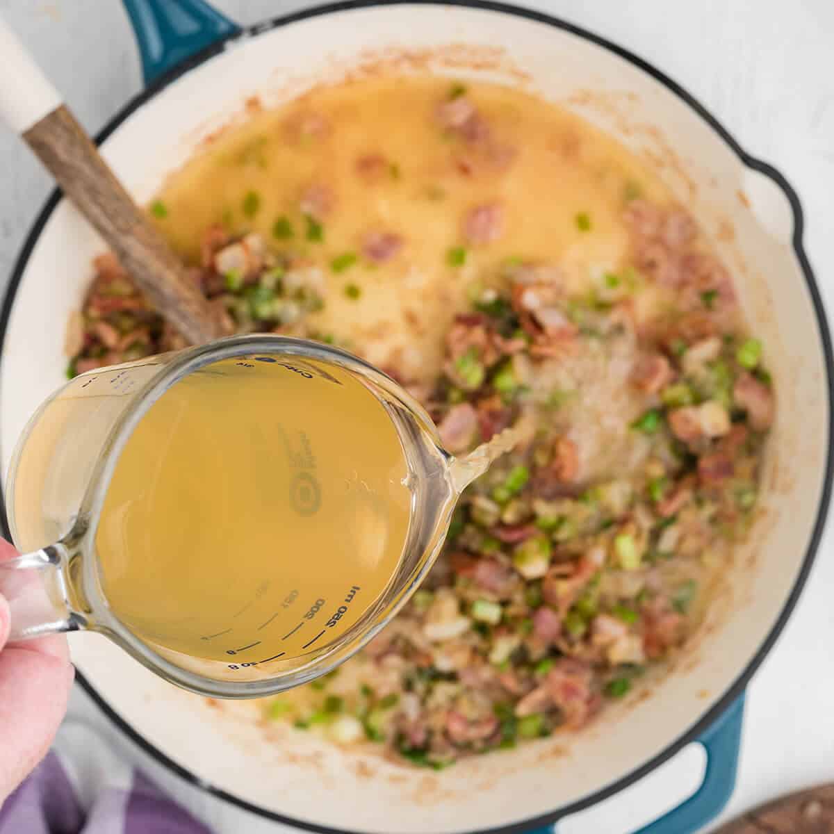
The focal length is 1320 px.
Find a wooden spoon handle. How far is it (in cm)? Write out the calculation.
Position in the image: (121, 224)
Edge pixels: (42, 118), (210, 340)
Span in the image = √((210 - 42)² + (340 - 118)²) = 278 px
Real span ≈ 9.5 cm
Depth = focal length × real span / span in the image = 1320 × 9.5 / 278 = 45.1 cm
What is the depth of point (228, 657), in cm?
36.7
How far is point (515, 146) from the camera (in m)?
0.495
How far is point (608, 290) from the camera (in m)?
0.498
